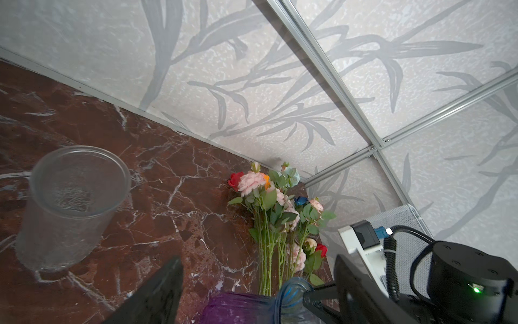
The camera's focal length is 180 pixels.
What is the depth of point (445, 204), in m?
0.626
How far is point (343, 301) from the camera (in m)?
0.083
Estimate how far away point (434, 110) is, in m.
0.690
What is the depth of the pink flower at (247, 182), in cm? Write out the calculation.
Actual size: about 8.0 cm
Opposite edges: (237, 188), (262, 174)
Size in the image = sqrt((262 - 237)^2 + (188 - 174)^2) = 29 px
Depth = focal length * actual size / size in the image = 180 * 8.0 / 29 = 49.7 cm
